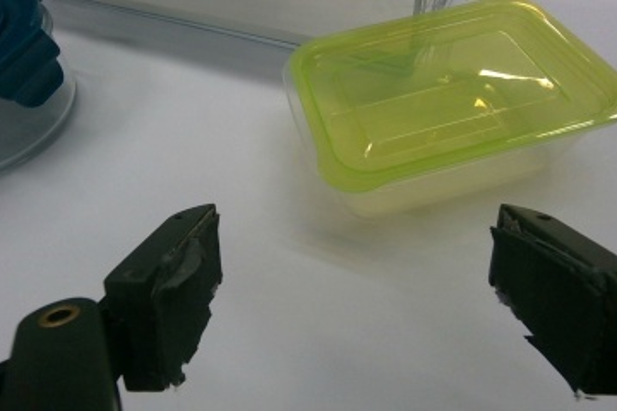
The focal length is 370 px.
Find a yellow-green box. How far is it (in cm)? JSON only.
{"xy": [449, 110], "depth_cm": 23.5}
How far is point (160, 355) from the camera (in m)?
0.067
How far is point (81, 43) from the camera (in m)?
0.331
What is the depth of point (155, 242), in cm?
7.8
